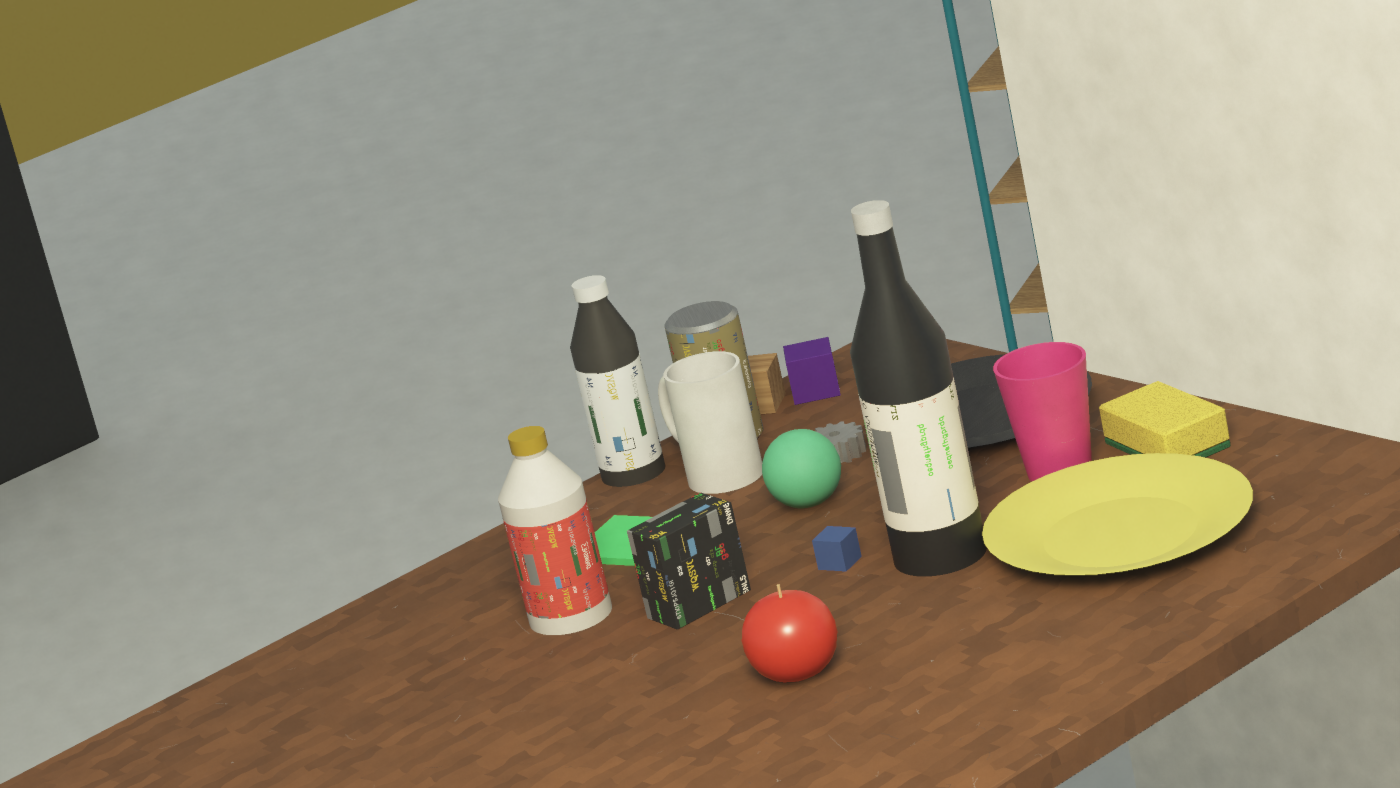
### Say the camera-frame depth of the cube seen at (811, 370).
About 318 centimetres

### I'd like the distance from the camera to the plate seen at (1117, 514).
About 283 centimetres

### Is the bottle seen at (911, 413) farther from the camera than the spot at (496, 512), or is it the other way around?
The spot at (496, 512)

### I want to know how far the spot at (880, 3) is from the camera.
About 721 centimetres

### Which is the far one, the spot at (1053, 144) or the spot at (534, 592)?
The spot at (1053, 144)

